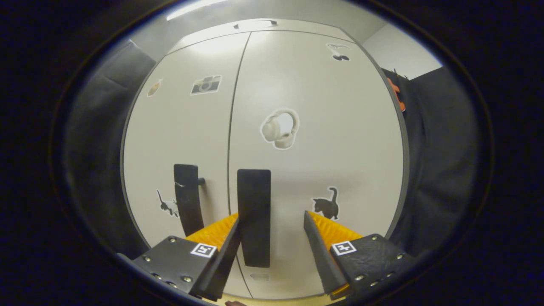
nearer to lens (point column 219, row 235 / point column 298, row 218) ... point column 219, row 235
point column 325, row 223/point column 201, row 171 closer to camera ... point column 325, row 223
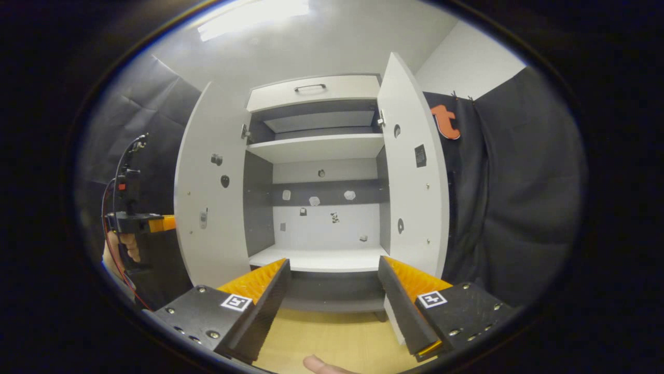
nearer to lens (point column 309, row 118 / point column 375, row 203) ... point column 309, row 118
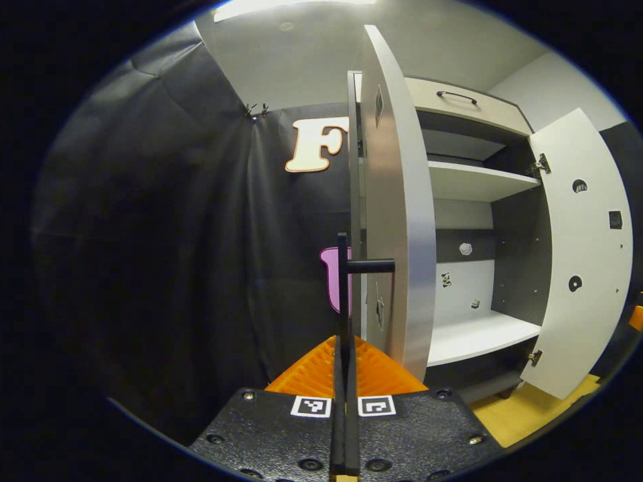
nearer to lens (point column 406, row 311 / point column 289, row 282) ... point column 406, row 311
